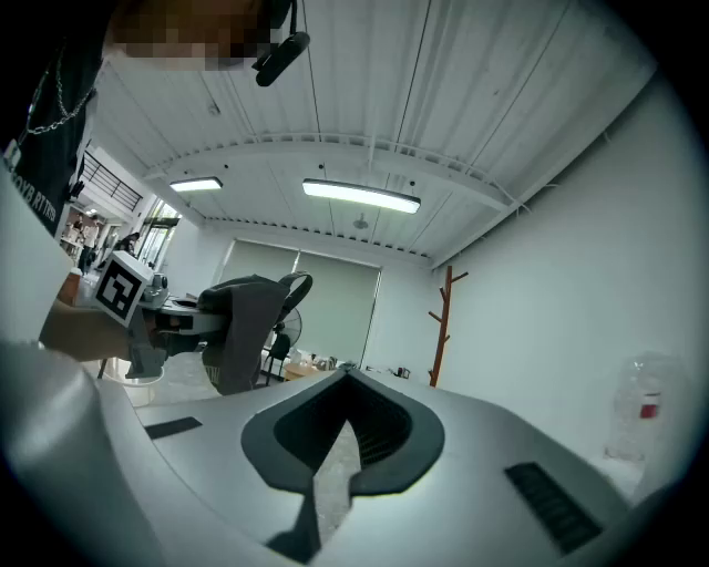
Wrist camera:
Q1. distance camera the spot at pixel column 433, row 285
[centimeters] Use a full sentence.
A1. Relative to the camera, the spot at pixel column 433, row 285 sits at a depth of 304.7 cm.

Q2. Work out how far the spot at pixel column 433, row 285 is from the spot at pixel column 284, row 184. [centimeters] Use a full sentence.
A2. The straight-line distance between the spot at pixel column 433, row 285 and the spot at pixel column 284, row 184 is 302.7 cm.

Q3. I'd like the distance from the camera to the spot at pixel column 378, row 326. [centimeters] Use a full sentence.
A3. From where the picture was taken, the spot at pixel column 378, row 326 is about 289.2 cm away.

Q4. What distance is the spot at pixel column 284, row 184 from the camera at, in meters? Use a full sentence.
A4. The spot at pixel column 284, row 184 sits 1.954 m from the camera.

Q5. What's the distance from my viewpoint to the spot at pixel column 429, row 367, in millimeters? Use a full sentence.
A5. In this image, the depth of the spot at pixel column 429, row 367 is roughly 2404 mm.

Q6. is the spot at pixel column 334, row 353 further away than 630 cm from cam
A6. No

